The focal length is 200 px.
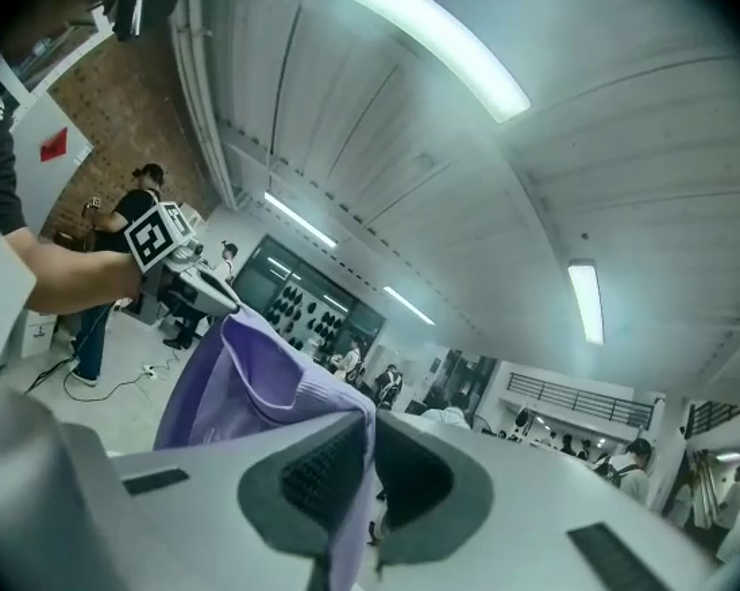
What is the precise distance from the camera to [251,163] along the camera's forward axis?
8.177 feet

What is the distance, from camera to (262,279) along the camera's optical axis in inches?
159.86

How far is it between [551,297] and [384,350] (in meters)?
3.41

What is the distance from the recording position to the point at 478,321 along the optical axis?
10.777 ft

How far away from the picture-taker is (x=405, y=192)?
1.81 metres

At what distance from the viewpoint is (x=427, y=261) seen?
2.64 m

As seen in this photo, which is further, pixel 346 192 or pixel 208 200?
pixel 208 200

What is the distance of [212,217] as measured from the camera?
338.5cm

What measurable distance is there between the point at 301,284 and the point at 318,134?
3259 mm

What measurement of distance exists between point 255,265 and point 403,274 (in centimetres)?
310.9

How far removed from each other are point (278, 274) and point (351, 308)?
6.093 feet

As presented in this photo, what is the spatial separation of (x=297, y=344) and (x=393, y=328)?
229.1 centimetres

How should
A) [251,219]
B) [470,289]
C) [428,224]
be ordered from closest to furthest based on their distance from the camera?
1. [428,224]
2. [470,289]
3. [251,219]

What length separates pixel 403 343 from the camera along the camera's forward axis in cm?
496.6

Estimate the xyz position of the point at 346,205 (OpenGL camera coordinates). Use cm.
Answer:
(-29.4, 113.1, -245.8)

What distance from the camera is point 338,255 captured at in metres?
4.15

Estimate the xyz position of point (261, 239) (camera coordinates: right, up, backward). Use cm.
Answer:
(-224.5, 119.0, -389.4)

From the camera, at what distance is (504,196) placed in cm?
129.0

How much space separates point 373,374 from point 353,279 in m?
2.20

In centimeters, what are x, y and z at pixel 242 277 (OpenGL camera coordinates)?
(-266.1, 41.5, -385.7)

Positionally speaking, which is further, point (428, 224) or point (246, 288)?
point (246, 288)

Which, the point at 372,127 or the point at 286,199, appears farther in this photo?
the point at 286,199

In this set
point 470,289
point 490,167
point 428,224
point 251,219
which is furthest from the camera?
point 251,219
